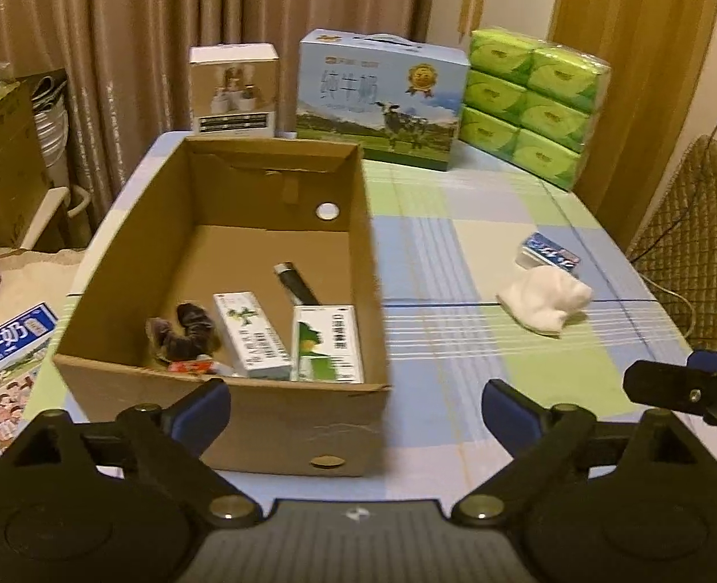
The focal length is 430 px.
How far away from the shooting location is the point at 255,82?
1.900ft

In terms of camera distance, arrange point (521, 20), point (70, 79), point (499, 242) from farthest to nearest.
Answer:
point (70, 79) > point (521, 20) > point (499, 242)

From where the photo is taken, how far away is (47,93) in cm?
104.4

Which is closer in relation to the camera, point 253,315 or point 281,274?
point 253,315

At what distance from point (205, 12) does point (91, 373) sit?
56.32 inches

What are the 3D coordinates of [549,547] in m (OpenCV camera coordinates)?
(0.027, 0.037, 0.048)

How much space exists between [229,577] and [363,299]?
331mm

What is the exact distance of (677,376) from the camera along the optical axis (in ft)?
0.438

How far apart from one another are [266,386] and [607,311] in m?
0.479

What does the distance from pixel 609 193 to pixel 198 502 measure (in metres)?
1.178

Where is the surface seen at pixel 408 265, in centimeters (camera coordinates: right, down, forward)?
(6.2, -3.2, 52.9)

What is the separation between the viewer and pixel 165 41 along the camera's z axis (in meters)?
1.233

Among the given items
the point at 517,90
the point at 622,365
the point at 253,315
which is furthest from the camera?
the point at 517,90

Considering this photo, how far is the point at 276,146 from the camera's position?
468 mm

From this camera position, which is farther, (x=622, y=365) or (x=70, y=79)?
(x=70, y=79)

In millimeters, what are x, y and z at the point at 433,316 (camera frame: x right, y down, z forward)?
(83, 28, 471)

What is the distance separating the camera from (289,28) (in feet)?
4.277

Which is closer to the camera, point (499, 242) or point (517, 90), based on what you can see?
point (499, 242)

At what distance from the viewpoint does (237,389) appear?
22.8cm

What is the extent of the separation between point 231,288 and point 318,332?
14.1 cm

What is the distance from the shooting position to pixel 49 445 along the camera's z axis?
0.240 feet

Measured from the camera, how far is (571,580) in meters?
0.041

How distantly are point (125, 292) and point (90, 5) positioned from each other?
147.3 centimetres
